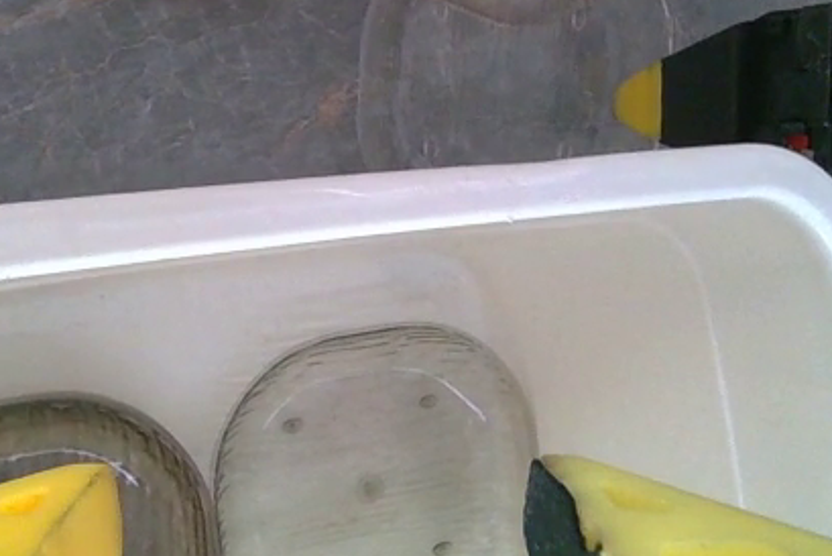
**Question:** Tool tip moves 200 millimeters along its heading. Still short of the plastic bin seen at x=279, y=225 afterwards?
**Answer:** No.

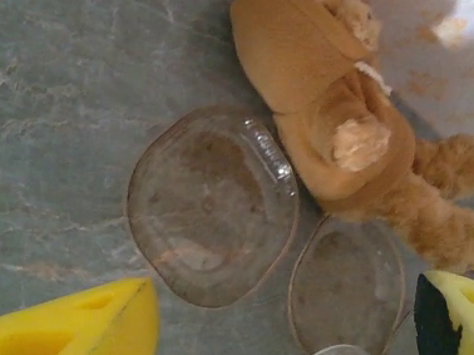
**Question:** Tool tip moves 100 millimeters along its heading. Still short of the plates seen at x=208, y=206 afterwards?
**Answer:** Yes.

